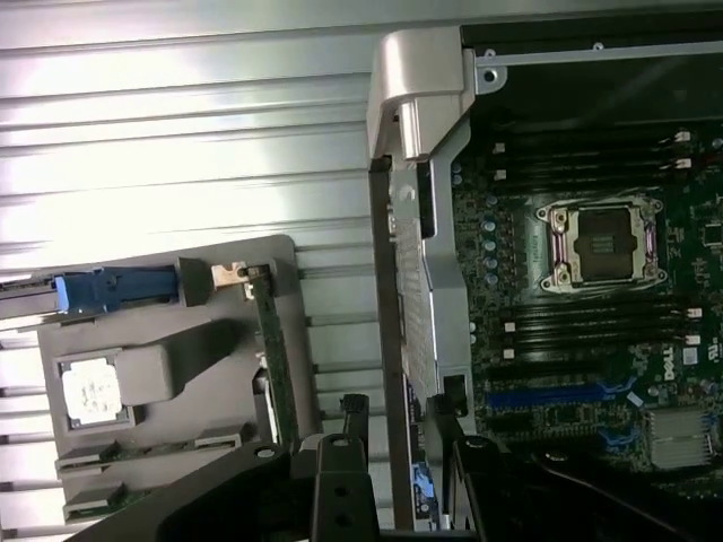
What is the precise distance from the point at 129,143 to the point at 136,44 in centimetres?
8.2

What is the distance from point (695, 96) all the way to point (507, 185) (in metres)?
0.131

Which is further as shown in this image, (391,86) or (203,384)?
(203,384)

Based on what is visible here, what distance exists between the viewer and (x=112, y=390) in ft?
1.140

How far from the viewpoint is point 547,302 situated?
1.157 ft

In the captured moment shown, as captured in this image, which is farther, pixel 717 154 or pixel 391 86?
pixel 717 154

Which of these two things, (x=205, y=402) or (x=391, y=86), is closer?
(x=391, y=86)

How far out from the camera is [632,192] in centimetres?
35.0

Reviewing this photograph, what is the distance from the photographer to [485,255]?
351 mm

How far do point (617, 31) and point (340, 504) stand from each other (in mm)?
229

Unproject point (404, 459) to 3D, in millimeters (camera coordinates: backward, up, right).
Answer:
(-356, -147, 36)

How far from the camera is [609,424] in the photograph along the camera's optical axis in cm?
35.7

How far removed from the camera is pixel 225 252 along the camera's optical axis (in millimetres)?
362

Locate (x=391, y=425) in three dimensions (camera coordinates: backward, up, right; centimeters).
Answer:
(-35.7, -12.0, 2.5)

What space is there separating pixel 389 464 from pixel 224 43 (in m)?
0.375

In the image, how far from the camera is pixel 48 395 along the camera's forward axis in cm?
36.2

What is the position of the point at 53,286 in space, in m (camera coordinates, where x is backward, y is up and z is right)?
(-0.214, -0.005, -0.149)

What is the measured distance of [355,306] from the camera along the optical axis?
369 millimetres

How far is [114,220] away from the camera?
0.366 metres

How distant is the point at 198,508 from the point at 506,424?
32.1 centimetres

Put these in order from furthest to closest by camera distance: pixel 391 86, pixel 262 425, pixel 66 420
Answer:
pixel 66 420 → pixel 262 425 → pixel 391 86

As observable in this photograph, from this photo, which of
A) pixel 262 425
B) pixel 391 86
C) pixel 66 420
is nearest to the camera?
pixel 391 86

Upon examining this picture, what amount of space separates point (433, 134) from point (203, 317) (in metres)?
0.245
